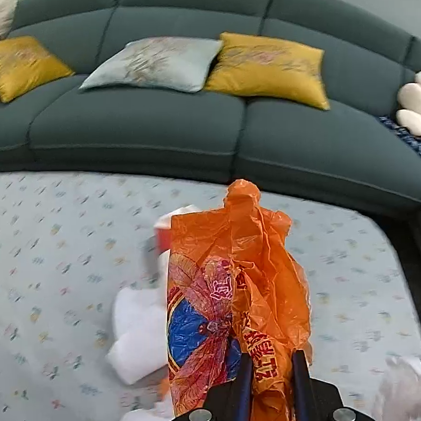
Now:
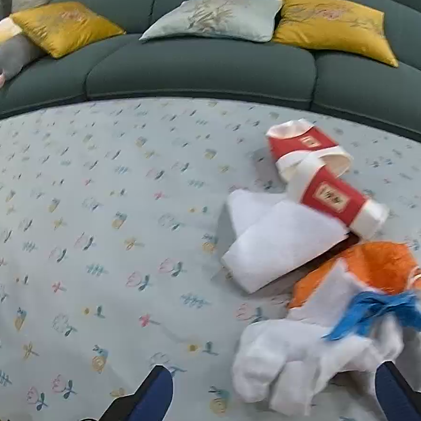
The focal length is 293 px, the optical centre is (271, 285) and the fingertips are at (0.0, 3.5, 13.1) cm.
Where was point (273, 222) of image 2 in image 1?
[141, 327]
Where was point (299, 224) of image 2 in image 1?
[160, 329]
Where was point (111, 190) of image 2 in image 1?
[30, 282]
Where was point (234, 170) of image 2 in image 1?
[127, 262]
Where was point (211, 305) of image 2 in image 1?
[102, 394]
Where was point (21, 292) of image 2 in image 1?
out of view
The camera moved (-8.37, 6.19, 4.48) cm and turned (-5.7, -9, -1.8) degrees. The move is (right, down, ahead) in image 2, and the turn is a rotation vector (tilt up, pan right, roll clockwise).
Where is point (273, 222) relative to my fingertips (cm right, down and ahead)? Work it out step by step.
Same point in image 1: (141, 327)
Lens distortion: too large to triangulate
Estimated depth: about 23.5 cm
Right of the camera: about 0.1 cm
Down from the camera: about -5.2 cm
From the fingertips = (right, down, depth) - fingertips = (0.1, -5.2, 23.5) - (0.0, 3.5, 13.1) = (0.1, -8.7, 10.4) cm
If I closed now, would that point be between the fingertips? no
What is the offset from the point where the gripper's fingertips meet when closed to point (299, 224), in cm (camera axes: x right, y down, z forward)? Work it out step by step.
Same point in image 1: (160, 329)
Lens distortion: too large to triangulate
Estimated depth: about 23.2 cm
Right of the camera = (x - centre x) * depth / focal length = (299 - 271) * 23.2 / 293 = 2.2 cm
Down from the camera = (y - centre y) * depth / focal length = (224 - 285) * 23.2 / 293 = -4.8 cm
From the fingertips = (right, down, depth) - fingertips = (2.2, -4.8, 23.2) - (0.0, 3.5, 13.1) = (2.2, -8.3, 10.1) cm
If I closed now, would that point be between the fingertips? no
